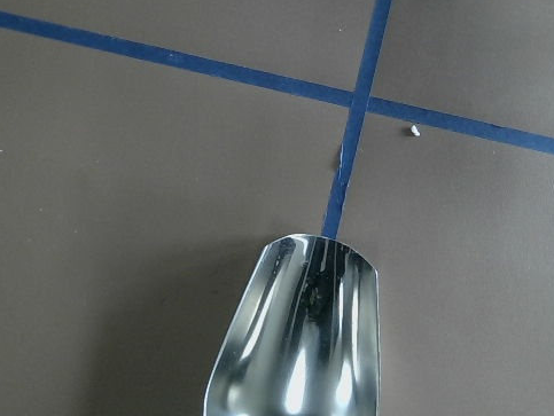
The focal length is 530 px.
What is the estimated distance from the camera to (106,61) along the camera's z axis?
13.71 inches

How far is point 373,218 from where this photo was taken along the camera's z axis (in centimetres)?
33.6

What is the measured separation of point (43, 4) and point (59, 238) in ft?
0.494

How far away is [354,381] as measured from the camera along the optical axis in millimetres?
311

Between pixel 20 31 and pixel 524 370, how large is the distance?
389mm

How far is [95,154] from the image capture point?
346 millimetres

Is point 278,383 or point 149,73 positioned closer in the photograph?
point 278,383

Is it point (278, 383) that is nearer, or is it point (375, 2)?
point (278, 383)

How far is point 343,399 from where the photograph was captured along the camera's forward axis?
0.309 m

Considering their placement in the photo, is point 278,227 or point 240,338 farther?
point 278,227

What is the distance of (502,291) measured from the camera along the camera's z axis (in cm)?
33.1

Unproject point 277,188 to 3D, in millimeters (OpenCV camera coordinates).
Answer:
(0, -12, 340)

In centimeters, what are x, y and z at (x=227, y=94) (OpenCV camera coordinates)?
(-3.1, -7.3, 34.4)

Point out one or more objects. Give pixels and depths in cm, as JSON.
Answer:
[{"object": "metal scoop", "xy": [296, 384], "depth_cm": 31.2}]

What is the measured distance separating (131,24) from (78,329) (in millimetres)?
197

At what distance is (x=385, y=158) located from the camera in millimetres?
337

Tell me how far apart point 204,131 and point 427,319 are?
0.186 meters

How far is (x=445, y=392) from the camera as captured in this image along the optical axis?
1.082 ft
